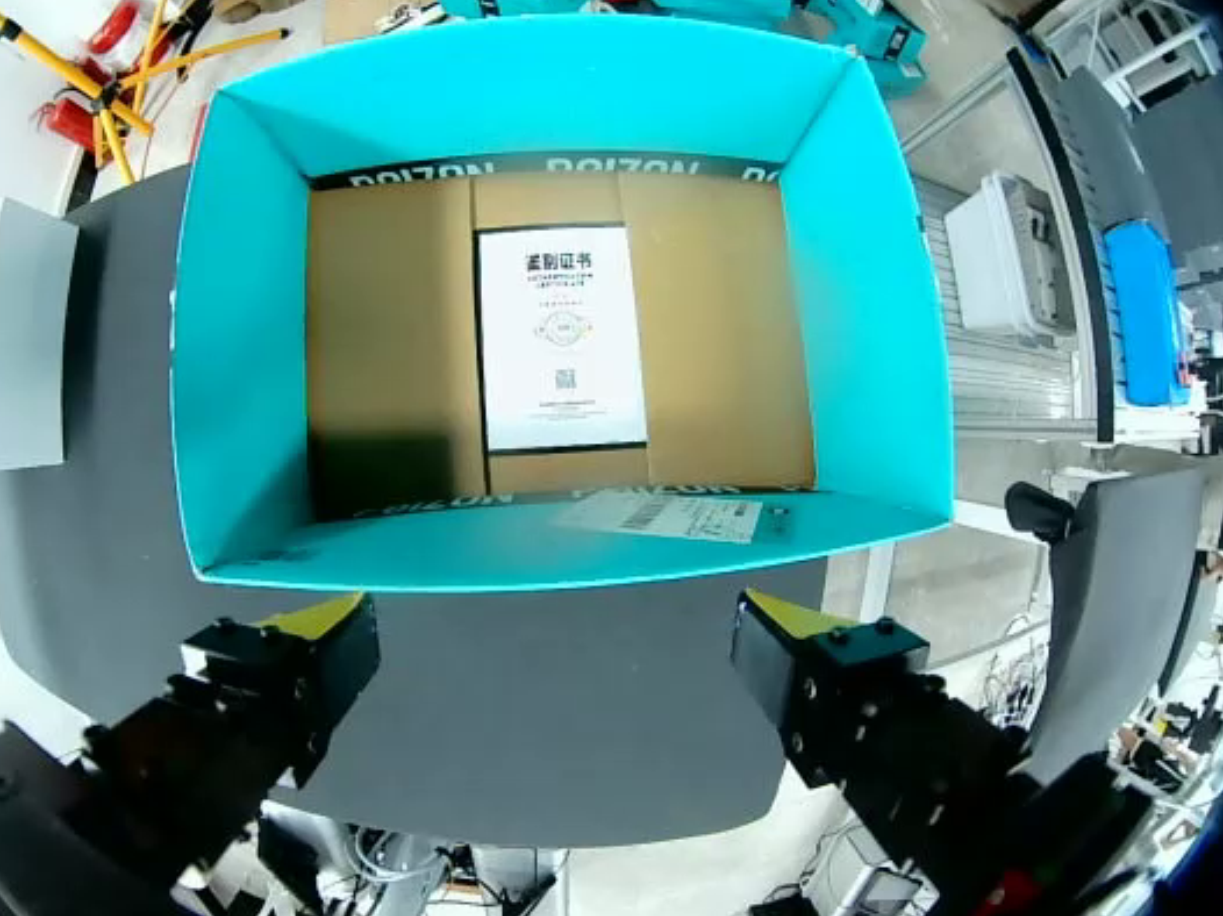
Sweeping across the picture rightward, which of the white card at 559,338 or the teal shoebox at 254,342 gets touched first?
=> the teal shoebox
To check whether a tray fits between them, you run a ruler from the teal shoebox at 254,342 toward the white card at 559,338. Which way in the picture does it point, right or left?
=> right
